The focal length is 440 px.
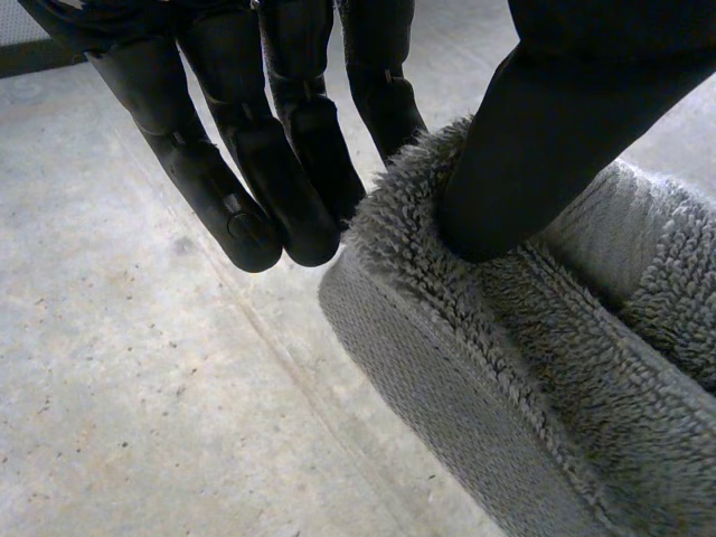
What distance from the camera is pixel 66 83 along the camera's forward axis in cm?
118.9

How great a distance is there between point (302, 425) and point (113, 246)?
53.5 cm

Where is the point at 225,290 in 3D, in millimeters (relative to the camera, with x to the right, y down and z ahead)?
(-258, 35, 847)

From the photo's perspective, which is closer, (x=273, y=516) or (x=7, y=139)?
(x=273, y=516)

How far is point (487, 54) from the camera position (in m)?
1.353

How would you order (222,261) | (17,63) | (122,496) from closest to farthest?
(122,496) → (222,261) → (17,63)

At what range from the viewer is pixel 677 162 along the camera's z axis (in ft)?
3.525

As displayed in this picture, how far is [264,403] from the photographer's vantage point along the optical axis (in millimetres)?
728

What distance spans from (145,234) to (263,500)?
1.906 feet

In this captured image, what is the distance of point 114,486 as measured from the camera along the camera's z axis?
636 mm

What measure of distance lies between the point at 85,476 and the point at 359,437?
1.347ft

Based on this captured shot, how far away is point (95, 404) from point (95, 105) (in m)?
0.832

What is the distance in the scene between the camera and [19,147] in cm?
103.2

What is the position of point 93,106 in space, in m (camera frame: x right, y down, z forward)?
(-0.696, -0.434, 1.141)

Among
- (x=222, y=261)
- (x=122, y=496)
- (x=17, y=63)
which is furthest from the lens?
(x=17, y=63)

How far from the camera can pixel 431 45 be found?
136.1 cm

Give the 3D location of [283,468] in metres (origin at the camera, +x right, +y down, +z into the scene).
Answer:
(-0.116, 0.301, 0.672)

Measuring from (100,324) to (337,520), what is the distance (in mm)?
531

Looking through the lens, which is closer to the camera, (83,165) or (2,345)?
(2,345)

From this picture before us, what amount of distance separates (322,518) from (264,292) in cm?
40.7

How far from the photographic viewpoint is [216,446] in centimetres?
68.0

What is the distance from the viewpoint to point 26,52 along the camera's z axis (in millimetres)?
1189
